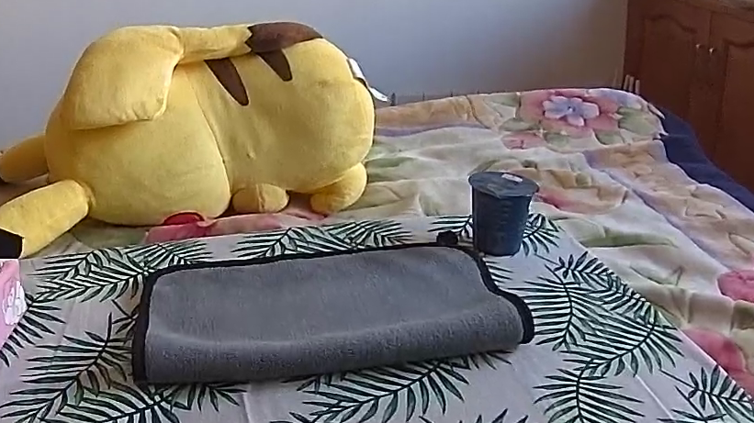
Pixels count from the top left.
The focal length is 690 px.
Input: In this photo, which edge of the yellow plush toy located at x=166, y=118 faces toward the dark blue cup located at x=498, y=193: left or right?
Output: right
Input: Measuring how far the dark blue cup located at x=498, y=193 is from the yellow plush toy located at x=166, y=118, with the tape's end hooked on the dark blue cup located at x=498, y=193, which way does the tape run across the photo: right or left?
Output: left
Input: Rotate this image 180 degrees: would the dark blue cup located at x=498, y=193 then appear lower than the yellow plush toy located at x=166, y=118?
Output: no
